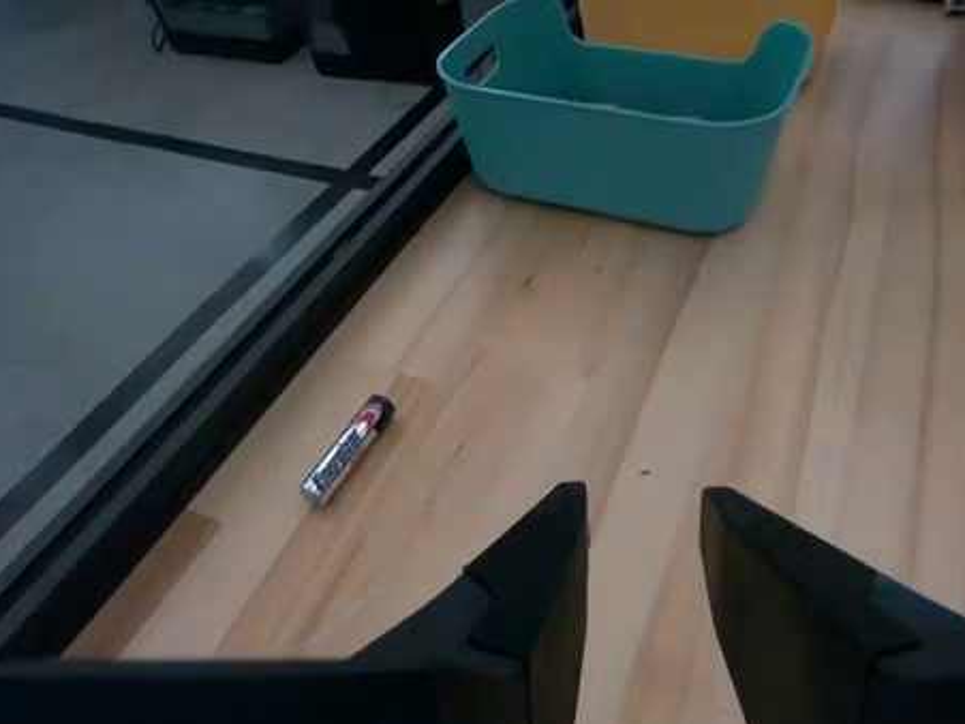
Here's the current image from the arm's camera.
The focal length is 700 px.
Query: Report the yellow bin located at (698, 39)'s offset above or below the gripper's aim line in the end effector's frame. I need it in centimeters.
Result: Roughly 10.8cm up.
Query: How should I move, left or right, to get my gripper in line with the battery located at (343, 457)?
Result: My answer: left.
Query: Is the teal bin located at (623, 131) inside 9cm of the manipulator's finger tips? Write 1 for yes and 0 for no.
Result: 0
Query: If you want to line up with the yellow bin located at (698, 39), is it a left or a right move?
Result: Looks like right.
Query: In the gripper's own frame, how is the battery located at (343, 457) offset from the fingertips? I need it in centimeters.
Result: Shift 8.9cm left, 4.3cm down and 11.3cm forward.
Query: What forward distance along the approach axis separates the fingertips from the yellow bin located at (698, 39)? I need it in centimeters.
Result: 32.4cm ahead.
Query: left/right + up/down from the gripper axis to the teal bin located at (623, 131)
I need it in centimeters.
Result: The gripper should go 0.7cm right and 5.9cm up.
